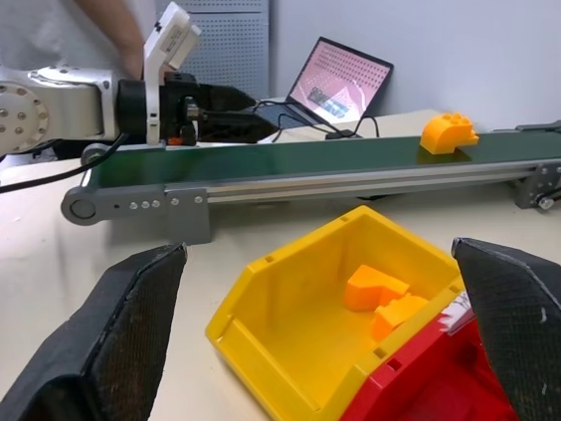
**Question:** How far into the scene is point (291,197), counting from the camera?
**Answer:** 432 millimetres

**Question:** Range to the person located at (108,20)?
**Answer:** 795 millimetres

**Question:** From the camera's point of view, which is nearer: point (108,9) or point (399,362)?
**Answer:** point (399,362)

